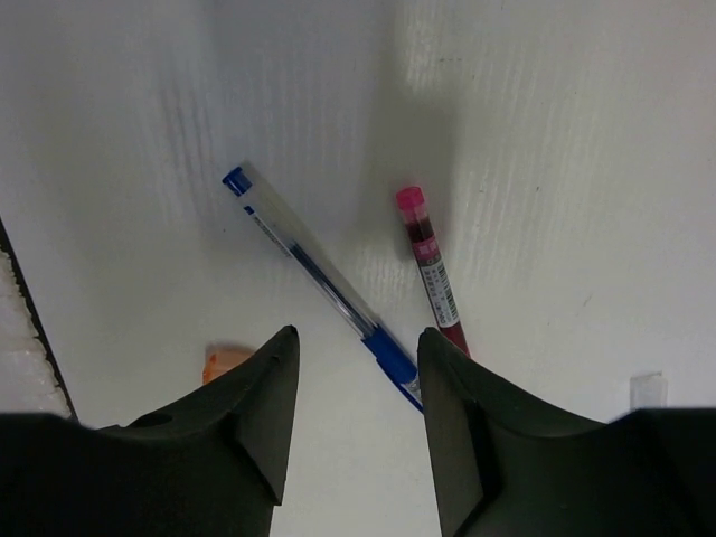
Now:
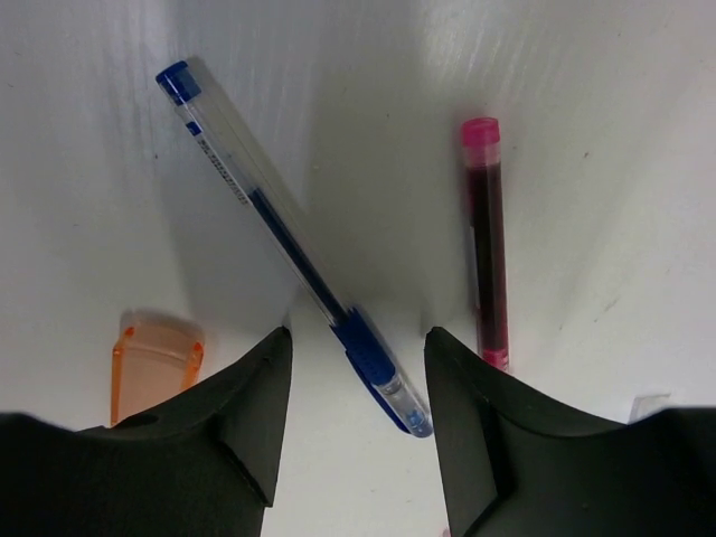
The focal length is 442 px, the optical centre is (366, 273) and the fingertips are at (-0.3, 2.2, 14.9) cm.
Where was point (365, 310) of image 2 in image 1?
[386, 325]
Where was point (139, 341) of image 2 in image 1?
[221, 365]
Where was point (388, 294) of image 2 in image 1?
[402, 311]
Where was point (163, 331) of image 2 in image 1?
[238, 356]
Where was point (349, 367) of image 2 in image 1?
[380, 371]
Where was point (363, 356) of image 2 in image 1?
[389, 361]
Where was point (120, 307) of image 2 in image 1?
[205, 340]
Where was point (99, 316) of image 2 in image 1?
[190, 348]
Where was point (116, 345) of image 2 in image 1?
[205, 369]
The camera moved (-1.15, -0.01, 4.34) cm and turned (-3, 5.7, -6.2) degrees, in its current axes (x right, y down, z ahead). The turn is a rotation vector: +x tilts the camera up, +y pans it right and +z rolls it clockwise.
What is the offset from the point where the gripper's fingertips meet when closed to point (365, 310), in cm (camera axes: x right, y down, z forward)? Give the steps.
In image 1: (386, 325)
Lens distortion: small
Corrected for the turn = (386, 325) rotated by (3, -5.7, 6.2) degrees = (338, 301)
Parallax in x = 338 - 365 = -27 px
Pixels from centre = 338 - 366 = -28 px
Depth = (focal length * move right - pixels from centre * move ahead) / parallax = (442 * (-1.15) - (-28) * 4.34) / (-27) = (-508.3 - (-121.52)) / (-27) = -386.78 / (-27) = 14.3 cm
Right of the camera = (x - centre x) * depth / focal length = (365 - 366) * 14.3 / 442 = 0.0 cm
Down from the camera = (y - centre y) * depth / focal length = (310 - 273) * 14.3 / 442 = 1.2 cm
From the fingertips = (right, down, depth) - fingertips = (0.0, 1.2, 14.3) - (-0.3, 2.2, 14.9) = (0.3, -1.0, -0.6) cm
Is that point where the fingertips would close? maybe
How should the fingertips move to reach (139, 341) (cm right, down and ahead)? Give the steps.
In image 1: (221, 365)
Lens distortion: small
Corrected for the turn = (221, 365) rotated by (3, -5.7, 6.2) degrees = (164, 325)
Parallax in x = 164 - 139 = 25 px
Pixels from centre = 164 - 366 = -202 px
Depth = (focal length * move right - pixels from centre * move ahead) / parallax = (442 * (-1.15) - (-202) * 4.34) / 25 = (-508.3 - (-876.68)) / 25 = 368.38 / 25 = 14.7 cm
Right of the camera = (x - centre x) * depth / focal length = (139 - 366) * 14.7 / 442 = -7.5 cm
Down from the camera = (y - centre y) * depth / focal length = (341 - 273) * 14.7 / 442 = 2.3 cm
From the fingertips = (right, down, depth) - fingertips = (-7.5, 2.3, 14.7) - (-0.3, 2.2, 14.9) = (-7.2, 0.1, -0.2) cm
Is that point where the fingertips would close? no
